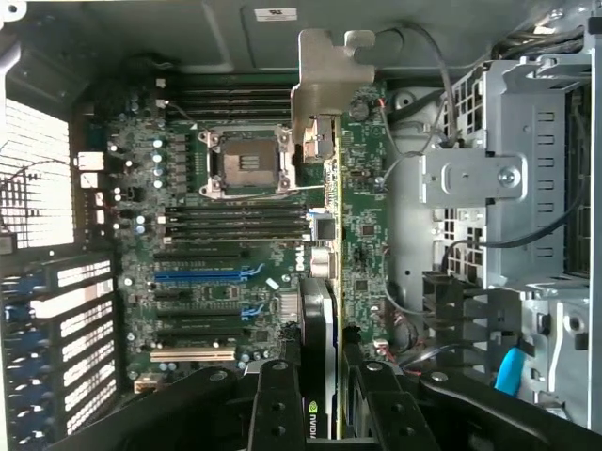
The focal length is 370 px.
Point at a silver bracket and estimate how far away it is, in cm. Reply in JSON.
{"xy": [458, 178], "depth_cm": 30.9}
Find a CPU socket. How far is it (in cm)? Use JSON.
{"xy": [249, 157], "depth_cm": 38.2}
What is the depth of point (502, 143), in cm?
30.9
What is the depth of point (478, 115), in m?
0.32
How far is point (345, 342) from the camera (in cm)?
13.5
